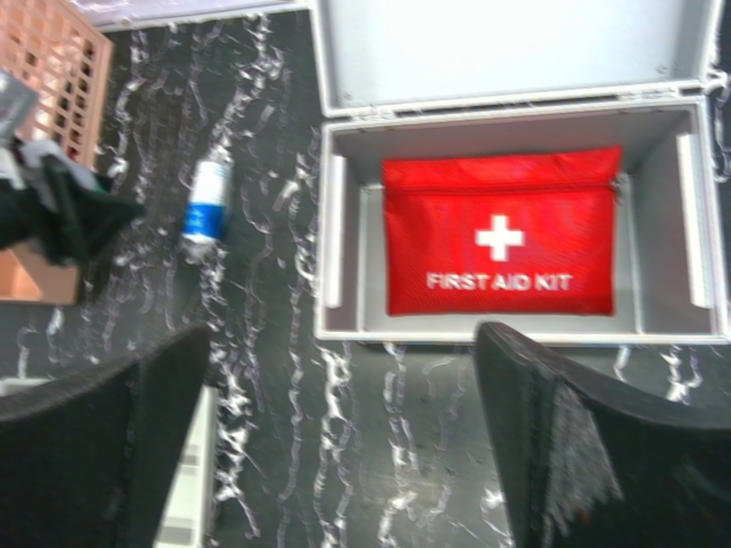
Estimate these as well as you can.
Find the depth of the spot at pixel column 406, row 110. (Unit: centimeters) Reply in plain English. 32.2 cm or so.
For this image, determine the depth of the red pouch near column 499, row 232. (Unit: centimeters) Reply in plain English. 36.3 cm.
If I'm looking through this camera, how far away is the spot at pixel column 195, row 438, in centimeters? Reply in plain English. Somewhere near 43.3 cm.
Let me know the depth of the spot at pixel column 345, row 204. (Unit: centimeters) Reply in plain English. It's about 34.7 cm away.
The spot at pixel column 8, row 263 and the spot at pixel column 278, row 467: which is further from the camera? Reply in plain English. That's the spot at pixel column 8, row 263.
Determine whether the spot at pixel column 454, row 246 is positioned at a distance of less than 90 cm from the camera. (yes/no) yes
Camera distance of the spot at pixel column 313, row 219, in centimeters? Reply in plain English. Estimated at 45.0 cm.
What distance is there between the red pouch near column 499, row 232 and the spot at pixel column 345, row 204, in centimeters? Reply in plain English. ~12.7 cm
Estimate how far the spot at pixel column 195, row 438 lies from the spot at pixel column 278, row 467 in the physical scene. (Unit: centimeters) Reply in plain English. It's about 8.7 cm.
